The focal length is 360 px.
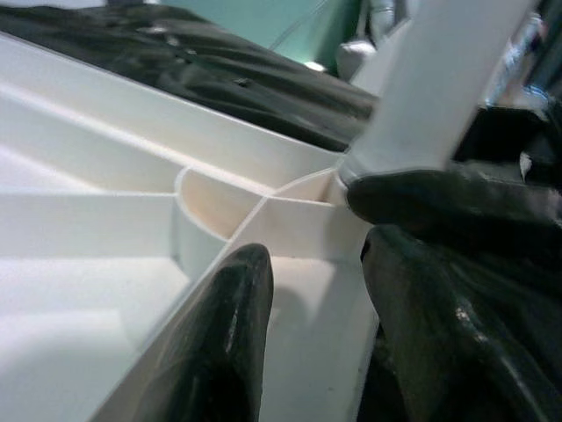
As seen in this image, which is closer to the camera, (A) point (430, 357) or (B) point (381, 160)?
(A) point (430, 357)

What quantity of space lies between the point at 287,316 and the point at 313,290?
1.6 cm

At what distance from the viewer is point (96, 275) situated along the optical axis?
0.461ft

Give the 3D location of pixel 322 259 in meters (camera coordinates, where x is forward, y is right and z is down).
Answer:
(0.157, 0.017, 0.021)

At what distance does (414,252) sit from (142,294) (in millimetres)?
103

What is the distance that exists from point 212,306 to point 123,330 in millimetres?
76

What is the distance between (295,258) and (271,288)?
5.6cm

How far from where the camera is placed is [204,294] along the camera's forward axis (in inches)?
2.88

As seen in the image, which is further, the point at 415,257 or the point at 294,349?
the point at 294,349

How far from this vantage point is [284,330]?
0.131 metres

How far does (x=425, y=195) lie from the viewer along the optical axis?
114mm

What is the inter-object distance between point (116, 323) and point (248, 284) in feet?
0.256

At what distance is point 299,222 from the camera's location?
14.5cm

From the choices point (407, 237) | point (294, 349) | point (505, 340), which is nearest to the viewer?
point (505, 340)

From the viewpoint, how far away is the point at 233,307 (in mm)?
67

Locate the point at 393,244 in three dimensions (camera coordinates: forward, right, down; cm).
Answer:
(8.5, 2.6, 0.8)

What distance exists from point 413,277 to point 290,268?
0.268 feet

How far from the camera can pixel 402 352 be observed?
0.246ft

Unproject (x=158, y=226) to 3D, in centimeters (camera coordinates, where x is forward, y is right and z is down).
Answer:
(14.3, -5.0, 0.6)

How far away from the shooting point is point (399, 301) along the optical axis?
7.7cm

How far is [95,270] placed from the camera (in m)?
0.142

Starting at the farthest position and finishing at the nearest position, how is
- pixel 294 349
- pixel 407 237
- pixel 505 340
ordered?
pixel 294 349, pixel 407 237, pixel 505 340
